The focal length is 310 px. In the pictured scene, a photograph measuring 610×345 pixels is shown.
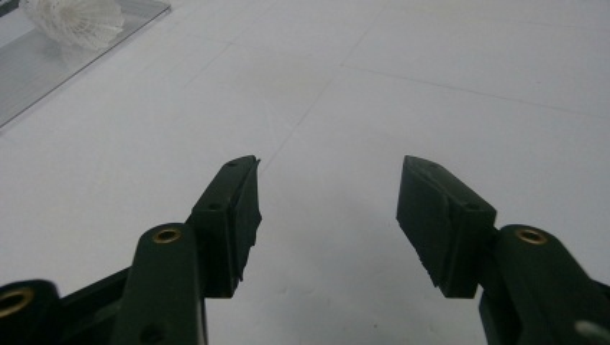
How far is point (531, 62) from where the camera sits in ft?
0.766

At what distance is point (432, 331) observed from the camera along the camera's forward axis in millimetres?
138

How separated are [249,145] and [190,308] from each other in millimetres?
176

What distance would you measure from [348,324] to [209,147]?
0.150m

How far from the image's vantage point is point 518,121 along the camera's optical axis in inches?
7.92

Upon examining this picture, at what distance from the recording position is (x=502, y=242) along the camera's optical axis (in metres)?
0.068

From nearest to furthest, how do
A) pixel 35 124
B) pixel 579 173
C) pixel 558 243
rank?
pixel 558 243
pixel 579 173
pixel 35 124

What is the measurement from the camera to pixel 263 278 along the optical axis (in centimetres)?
16.3

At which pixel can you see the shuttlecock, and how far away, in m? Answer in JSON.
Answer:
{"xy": [76, 20], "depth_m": 0.338}

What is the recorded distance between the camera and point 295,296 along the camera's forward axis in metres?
0.155

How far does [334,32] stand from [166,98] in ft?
0.542

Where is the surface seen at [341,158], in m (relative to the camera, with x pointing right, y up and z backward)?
(0.024, 0.009, -0.203)

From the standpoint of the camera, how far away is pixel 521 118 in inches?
7.97

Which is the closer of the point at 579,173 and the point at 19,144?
the point at 579,173

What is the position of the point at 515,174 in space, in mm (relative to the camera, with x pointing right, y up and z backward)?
(121, -1, -178)

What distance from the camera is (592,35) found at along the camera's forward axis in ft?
0.795

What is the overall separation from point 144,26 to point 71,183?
223 mm

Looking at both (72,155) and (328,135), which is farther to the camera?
(72,155)
